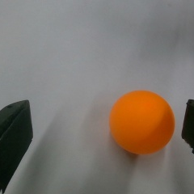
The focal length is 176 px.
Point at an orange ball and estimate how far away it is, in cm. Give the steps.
Position in the image: (141, 121)
Edges: (109, 122), (174, 122)
Span in pixels = 174 - 109 = 65 px
True span: about 3.8 cm
Depth = focal length * true span / span in pixels = 176 * 3.8 / 65 = 10.3 cm
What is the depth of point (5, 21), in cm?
18.6
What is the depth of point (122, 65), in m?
0.173
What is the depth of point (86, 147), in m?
0.121
